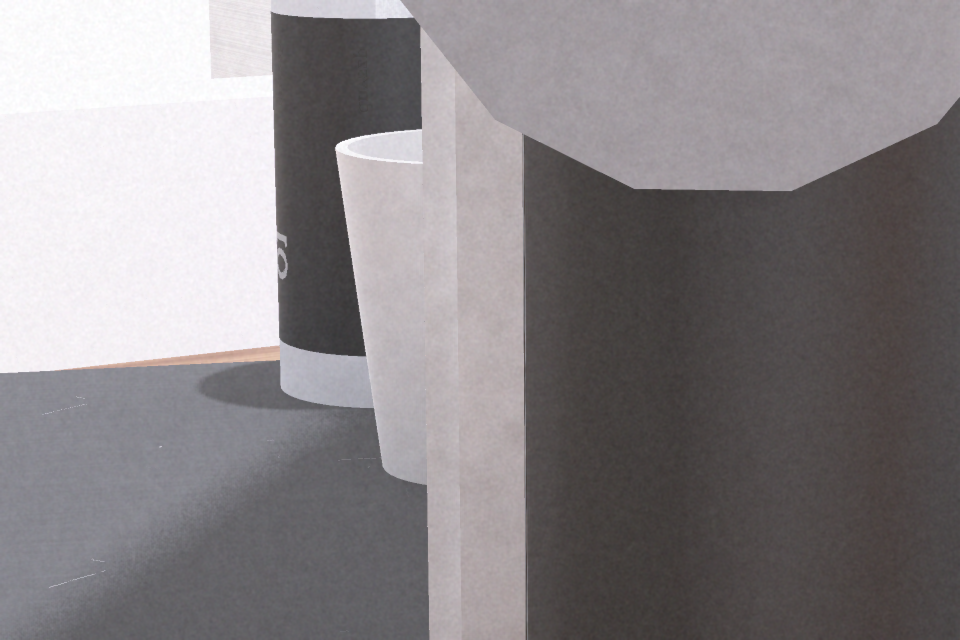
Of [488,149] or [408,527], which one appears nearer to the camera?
[488,149]

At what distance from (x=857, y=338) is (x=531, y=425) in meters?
0.045

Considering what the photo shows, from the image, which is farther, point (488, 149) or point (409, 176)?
point (409, 176)

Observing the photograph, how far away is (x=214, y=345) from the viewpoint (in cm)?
278.4

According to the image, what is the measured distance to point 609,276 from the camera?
12.21 inches

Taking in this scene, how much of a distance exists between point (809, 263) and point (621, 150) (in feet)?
0.093

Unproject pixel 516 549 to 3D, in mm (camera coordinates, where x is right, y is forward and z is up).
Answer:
(7, 464, -41)

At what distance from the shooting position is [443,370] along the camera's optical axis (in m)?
0.465

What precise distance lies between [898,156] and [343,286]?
0.443 metres

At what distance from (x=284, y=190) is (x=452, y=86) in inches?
11.66

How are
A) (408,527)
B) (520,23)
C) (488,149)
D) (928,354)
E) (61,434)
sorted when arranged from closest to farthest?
(520,23), (928,354), (488,149), (408,527), (61,434)

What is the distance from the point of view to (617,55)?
0.288 metres

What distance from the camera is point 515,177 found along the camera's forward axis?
1.479ft

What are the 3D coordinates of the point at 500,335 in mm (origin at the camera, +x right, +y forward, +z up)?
(4, 457, -3)

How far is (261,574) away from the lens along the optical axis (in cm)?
58.5

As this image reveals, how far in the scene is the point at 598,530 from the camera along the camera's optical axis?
31.7 cm

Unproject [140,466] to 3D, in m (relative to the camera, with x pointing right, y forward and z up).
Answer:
(-0.089, 0.680, -0.038)

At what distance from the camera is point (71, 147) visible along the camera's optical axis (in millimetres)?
2673

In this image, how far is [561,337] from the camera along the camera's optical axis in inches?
12.53

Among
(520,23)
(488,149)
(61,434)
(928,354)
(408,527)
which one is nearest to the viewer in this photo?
(520,23)

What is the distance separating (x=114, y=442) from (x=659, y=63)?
439 mm

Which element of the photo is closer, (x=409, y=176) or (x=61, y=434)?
(x=409, y=176)
